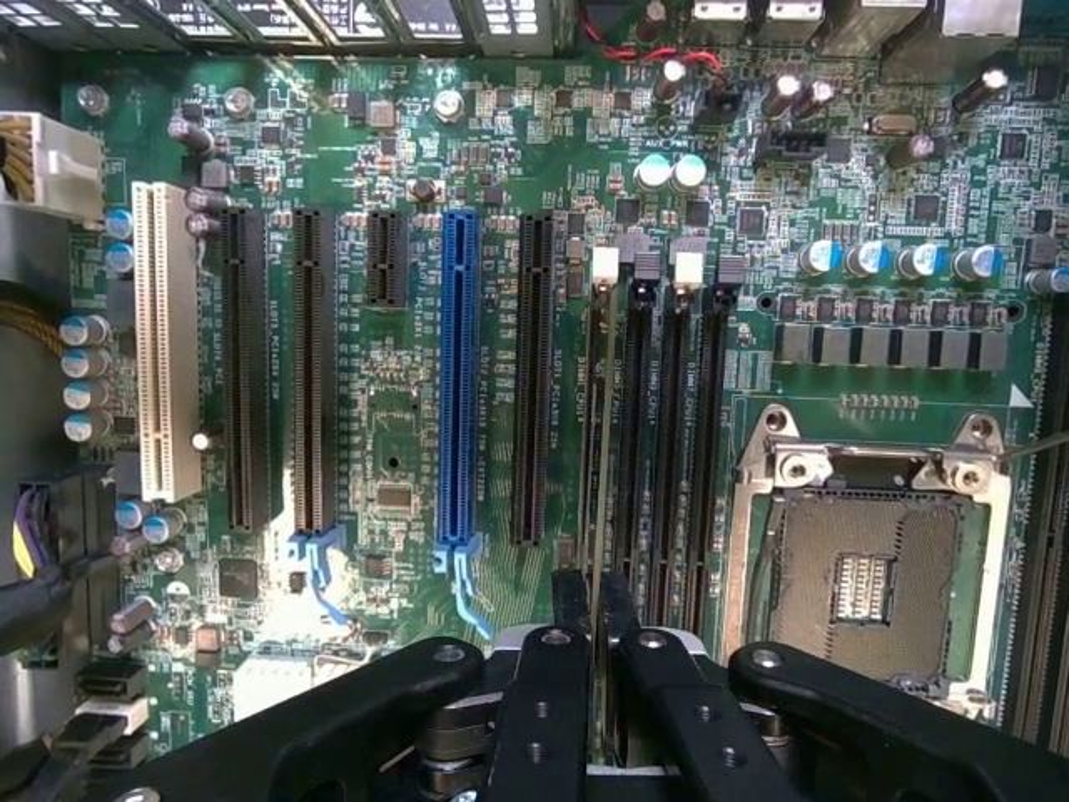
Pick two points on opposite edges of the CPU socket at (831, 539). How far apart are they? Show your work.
Actual size ≈ 7.7 cm
Opposite edges: (731, 528), (1002, 559)
Size in the image = √((1002 - 731)² + (559 - 528)²) = 273 px
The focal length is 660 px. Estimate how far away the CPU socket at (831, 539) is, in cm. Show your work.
Depth = focal length × actual size / size in the image = 660 × 7.7 / 273 = 18.6 cm
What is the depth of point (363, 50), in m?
0.176
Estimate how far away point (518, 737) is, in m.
0.081
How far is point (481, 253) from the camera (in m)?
0.180
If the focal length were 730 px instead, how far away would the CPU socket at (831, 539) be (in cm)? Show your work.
Depth = focal length × actual size / size in the image = 730 × 7.7 / 273 = 20.6 cm
